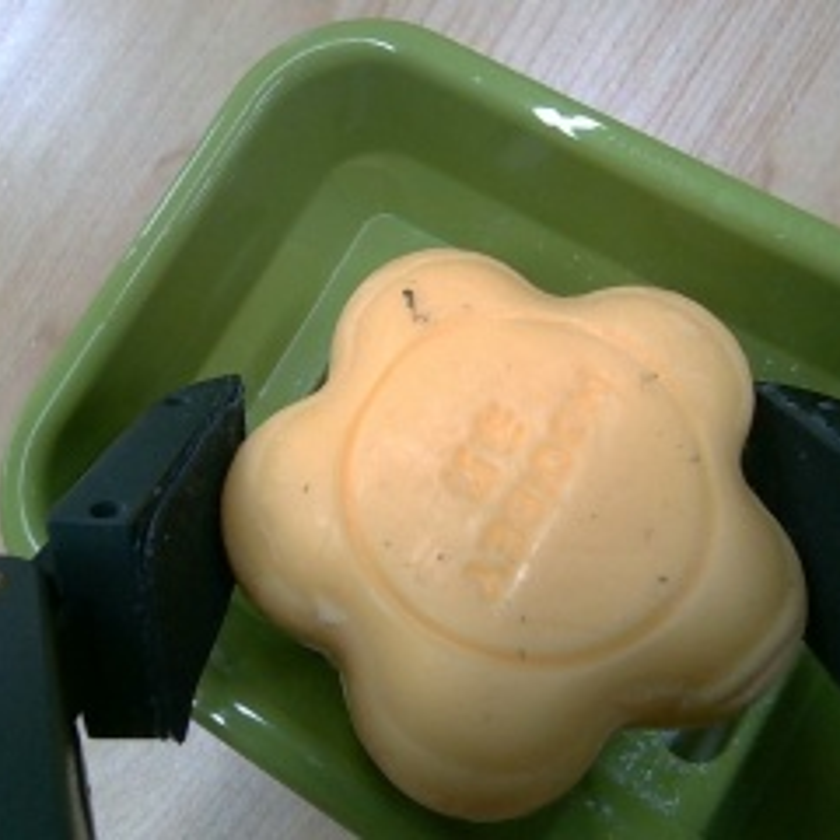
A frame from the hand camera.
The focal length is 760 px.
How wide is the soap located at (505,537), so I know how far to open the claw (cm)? 5.1 centimeters.
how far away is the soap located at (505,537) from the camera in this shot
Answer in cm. 6.6 centimeters.
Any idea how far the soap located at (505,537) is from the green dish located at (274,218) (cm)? 7.4 centimeters.
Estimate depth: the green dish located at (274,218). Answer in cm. 11.9 centimeters.
